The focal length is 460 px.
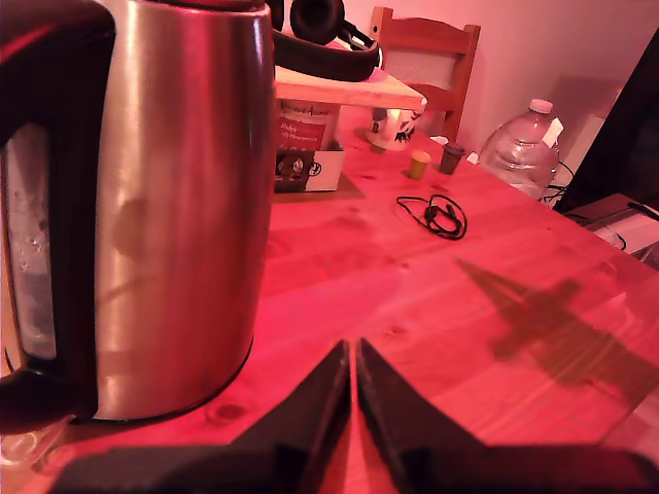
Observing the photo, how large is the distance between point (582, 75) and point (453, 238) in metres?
1.444

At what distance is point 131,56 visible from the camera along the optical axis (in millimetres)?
162

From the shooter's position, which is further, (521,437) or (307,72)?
(307,72)

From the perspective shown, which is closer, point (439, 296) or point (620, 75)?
point (439, 296)

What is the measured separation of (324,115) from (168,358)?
0.354 m

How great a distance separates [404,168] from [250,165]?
0.541 m

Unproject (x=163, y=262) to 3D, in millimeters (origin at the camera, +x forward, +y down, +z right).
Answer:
(216, 3, -82)

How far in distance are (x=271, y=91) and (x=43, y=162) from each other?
0.344ft

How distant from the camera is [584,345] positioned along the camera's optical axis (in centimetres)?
44.8

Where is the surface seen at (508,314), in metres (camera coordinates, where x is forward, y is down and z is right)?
(0.462, 0.058, 0.165)

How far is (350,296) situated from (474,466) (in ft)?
1.221

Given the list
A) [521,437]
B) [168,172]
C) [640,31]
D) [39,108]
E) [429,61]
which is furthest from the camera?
[640,31]

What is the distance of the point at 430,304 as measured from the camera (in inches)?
17.58

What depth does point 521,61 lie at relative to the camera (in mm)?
1410

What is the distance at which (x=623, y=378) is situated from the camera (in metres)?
0.420

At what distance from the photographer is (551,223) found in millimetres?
682

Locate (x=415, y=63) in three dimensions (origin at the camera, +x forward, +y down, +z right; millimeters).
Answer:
(1149, -476, 182)

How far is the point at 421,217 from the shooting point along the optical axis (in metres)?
0.603

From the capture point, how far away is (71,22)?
0.140 m

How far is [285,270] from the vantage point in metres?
0.435

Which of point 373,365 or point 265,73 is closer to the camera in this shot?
point 373,365

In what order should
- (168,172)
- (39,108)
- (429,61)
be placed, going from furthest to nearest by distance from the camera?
(429,61), (168,172), (39,108)

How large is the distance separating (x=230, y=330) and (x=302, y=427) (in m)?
0.205
